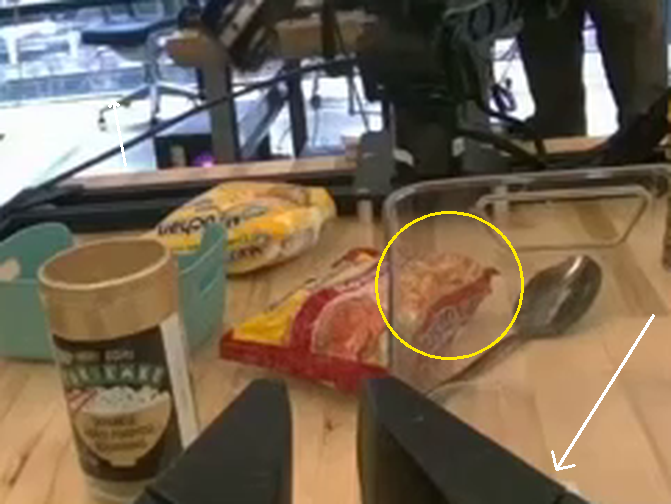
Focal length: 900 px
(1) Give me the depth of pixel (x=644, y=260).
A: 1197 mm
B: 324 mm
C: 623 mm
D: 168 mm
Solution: C
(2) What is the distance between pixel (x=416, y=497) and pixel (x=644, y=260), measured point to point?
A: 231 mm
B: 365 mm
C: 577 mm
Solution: C
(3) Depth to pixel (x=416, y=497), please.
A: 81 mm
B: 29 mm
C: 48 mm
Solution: A
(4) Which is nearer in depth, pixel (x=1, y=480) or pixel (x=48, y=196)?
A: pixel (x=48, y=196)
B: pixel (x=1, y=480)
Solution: B
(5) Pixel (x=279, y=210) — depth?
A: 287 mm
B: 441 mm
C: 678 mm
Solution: C
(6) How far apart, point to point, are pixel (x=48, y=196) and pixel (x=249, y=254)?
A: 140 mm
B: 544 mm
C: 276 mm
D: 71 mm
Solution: C
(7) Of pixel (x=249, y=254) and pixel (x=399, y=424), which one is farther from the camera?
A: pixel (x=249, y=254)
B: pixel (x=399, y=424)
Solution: A
